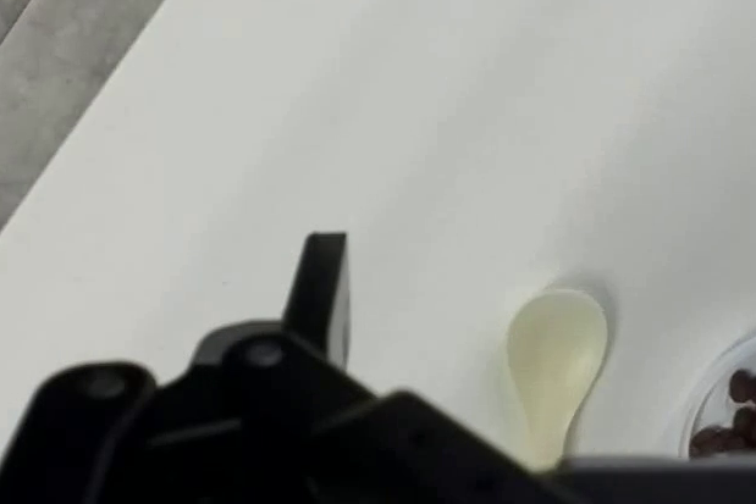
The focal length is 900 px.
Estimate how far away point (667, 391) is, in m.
0.33
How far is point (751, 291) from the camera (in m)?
0.32
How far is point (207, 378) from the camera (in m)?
0.12
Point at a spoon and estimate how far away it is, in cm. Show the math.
Pixel: (556, 338)
Opposite edges: (511, 378), (595, 378)
Size in pixels = 595 - 511 = 84 px
Real size: about 3.0 cm
Depth = focal length * real size / size in pixels = 900 * 3.0 / 84 = 32.1 cm
